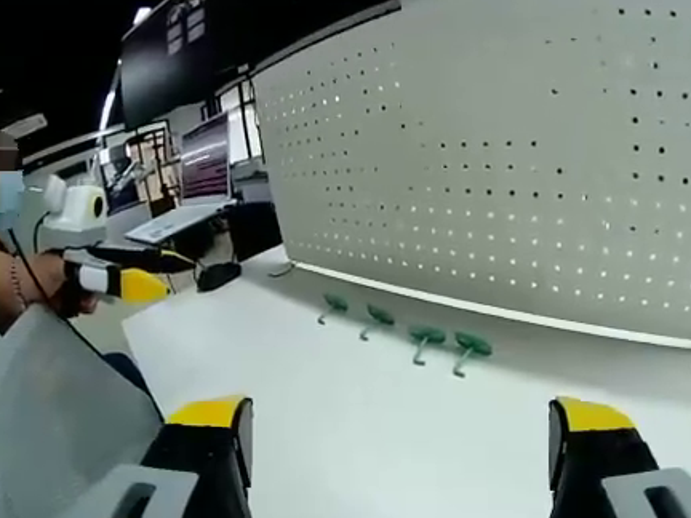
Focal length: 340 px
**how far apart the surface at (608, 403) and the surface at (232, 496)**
296 millimetres

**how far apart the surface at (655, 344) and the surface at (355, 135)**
452 millimetres

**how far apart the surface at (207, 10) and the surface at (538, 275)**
904 millimetres

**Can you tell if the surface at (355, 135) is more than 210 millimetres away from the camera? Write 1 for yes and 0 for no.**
1

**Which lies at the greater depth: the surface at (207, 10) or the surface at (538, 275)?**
The surface at (207, 10)

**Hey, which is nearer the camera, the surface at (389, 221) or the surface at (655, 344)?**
The surface at (655, 344)

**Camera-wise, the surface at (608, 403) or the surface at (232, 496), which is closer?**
The surface at (232, 496)

